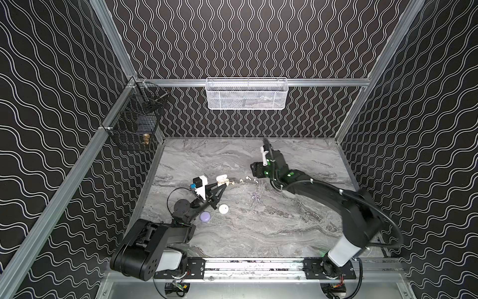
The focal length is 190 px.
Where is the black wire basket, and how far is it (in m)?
(134, 121), 0.948 m
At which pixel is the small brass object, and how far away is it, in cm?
(146, 136), 82.8 cm
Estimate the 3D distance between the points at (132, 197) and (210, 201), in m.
0.50
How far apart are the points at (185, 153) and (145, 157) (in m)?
0.23
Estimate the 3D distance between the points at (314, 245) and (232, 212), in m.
0.40
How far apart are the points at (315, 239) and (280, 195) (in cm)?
25.2
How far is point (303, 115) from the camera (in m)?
1.13
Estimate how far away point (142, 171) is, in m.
1.04
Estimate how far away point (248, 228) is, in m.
0.87
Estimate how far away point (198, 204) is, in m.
0.72
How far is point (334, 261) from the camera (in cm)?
64.2
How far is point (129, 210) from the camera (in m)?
0.93
